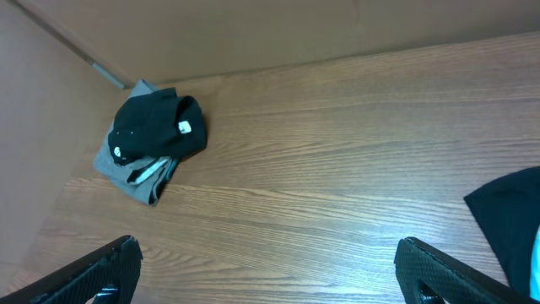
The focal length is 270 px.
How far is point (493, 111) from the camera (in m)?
0.509
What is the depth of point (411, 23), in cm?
59.6
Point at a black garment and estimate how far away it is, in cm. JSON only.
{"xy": [145, 135], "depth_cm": 69.7}
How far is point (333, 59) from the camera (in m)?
0.727
